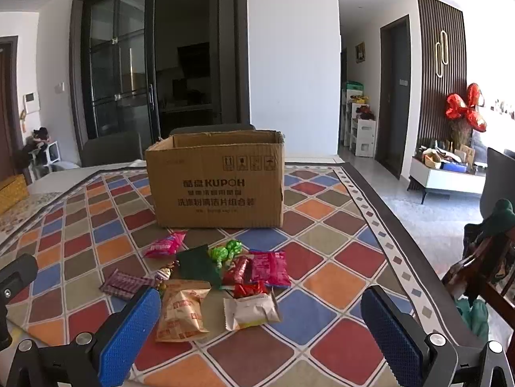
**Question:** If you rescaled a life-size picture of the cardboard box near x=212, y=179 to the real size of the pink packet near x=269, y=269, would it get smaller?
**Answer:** yes

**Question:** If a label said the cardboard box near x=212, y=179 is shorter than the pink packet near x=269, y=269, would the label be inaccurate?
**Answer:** yes

